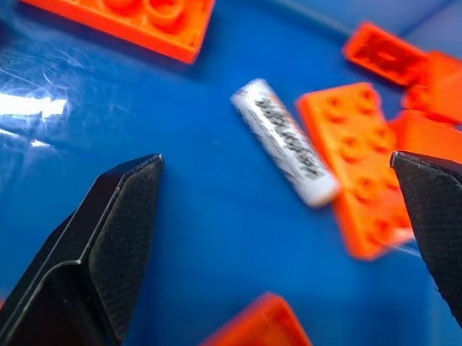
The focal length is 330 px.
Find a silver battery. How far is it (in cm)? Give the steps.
Location: (286, 142)
Endpoints: (244, 85), (328, 201)
Size in the image = √((328 - 244)² + (201 - 85)²) = 143 px
Physical size ≈ 4.8 cm
Distance = focal length × physical size / size in the image = 330 × 4.8 / 143 = 11.1 cm
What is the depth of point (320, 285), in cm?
11.0
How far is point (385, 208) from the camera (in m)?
0.115
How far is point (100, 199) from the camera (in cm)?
7.0
